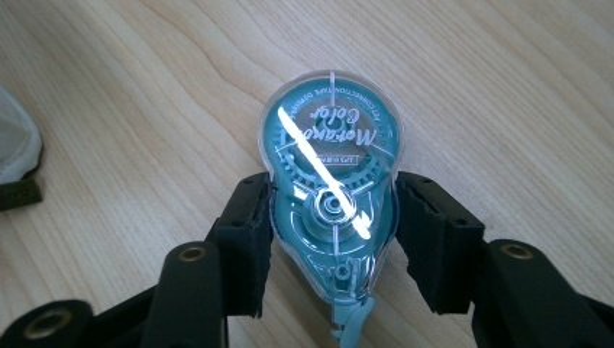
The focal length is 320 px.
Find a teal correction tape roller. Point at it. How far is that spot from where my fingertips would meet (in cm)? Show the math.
Where the fingertips would meet: pixel (331, 192), depth ≈ 11.2 cm
Teal correction tape roller: pixel (329, 141), depth ≈ 9.4 cm
Forward = object depth − fingertip depth = 9.4 − 11.2 = -1.8 cm
Right of the fingertips ≈ -0.2 cm
Down from the fingertips ≈ -1.6 cm
Total distance = √(forward² + right² + down²) = √((-1.8)² + (-0.2)² + (-1.6)²) = 2.4 cm
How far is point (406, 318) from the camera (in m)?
0.115
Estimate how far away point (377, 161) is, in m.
0.093
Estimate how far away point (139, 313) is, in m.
0.062
